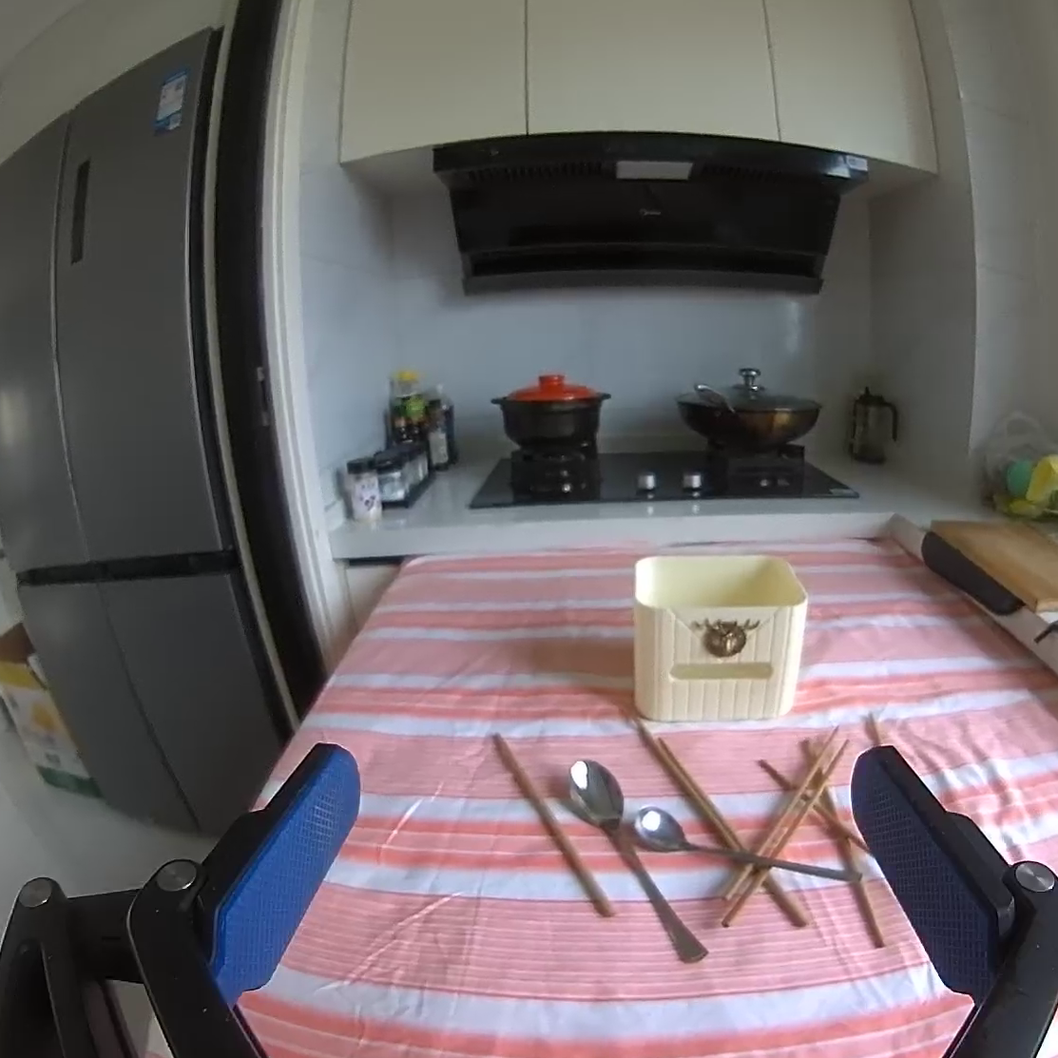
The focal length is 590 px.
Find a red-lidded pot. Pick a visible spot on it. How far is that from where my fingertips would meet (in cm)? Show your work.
Where the fingertips would meet: pixel (602, 736), depth ≈ 13.1 cm
Red-lidded pot: pixel (547, 414), depth ≈ 114.9 cm
Ahead = object depth - fingertip depth = 114.9 - 13.1 = 101.8 cm
Right of the fingertips ≈ -11.3 cm
Down from the fingertips ≈ -37.3 cm
Total distance = √(ahead² + right² + down²) = √(101.8² + (-11.3)² + (-37.3)²) = 109.0 cm
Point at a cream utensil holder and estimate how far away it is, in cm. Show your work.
Position in the image: (715, 620)
Opposite edges: (634, 638), (801, 638)
Size in pixels = 801 - 634 = 167 px
Real size ≈ 15.7 cm
Depth = focal length × real size / size in pixels = 590 × 15.7 / 167 = 55.5 cm
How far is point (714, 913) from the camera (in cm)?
35.6
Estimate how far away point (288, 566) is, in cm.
92.5
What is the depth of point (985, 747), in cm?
47.7
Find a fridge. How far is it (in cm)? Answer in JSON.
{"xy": [182, 607], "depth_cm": 95.6}
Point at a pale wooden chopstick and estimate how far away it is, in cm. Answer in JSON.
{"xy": [525, 783], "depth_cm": 48.8}
